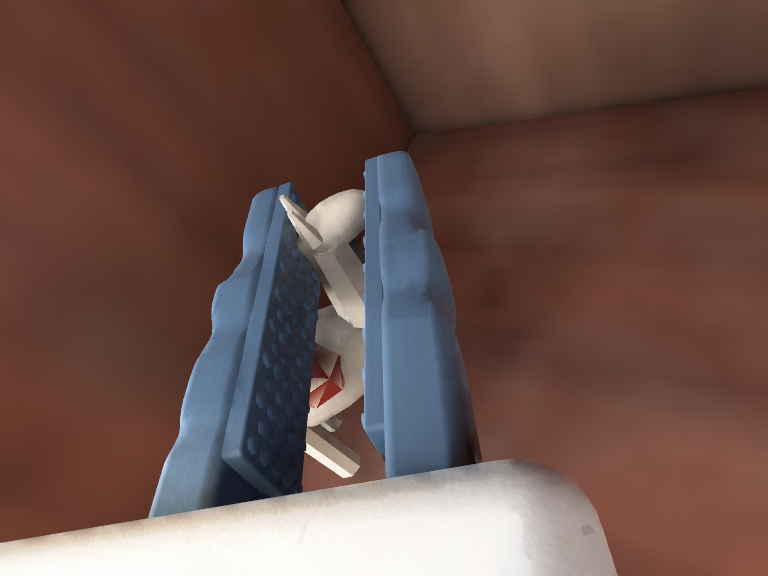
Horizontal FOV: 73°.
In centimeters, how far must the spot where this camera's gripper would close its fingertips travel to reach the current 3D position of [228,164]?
8.7

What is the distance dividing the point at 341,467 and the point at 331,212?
85 millimetres

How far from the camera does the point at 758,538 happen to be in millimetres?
121

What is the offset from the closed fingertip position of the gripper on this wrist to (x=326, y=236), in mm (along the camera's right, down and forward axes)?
(-11, 13, -16)

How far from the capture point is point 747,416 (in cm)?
13.6

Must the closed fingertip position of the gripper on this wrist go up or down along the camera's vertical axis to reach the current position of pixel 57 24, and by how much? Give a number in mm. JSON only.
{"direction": "up", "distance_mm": 51}

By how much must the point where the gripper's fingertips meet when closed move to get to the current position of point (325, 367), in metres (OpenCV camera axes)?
(-0.013, 0.045, -0.001)

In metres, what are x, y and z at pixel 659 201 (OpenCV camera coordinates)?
(0.101, -0.032, 0.188)

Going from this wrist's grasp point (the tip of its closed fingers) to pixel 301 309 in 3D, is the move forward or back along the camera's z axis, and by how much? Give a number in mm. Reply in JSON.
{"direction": "back", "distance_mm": 20}

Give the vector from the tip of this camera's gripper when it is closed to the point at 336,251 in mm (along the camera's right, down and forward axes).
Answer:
(-9, 16, -13)

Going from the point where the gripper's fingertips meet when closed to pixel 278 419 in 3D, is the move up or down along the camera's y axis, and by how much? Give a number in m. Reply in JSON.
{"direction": "down", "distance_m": 0.048}

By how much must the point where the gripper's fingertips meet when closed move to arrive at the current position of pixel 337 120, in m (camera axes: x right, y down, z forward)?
(-0.020, -0.054, 0.107)

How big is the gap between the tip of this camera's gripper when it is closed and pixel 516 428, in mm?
87

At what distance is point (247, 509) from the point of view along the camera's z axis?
0.060m

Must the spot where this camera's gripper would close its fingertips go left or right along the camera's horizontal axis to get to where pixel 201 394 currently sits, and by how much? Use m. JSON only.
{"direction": "left", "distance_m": 0.029}

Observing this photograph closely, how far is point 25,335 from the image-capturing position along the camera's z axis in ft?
0.479

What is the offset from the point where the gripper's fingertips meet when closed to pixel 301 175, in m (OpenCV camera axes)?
(-0.034, -0.025, 0.091)

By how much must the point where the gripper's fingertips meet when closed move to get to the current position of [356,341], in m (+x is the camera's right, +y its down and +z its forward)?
(-0.005, 0.039, 0.003)

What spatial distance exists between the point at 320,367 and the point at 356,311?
1.7 cm
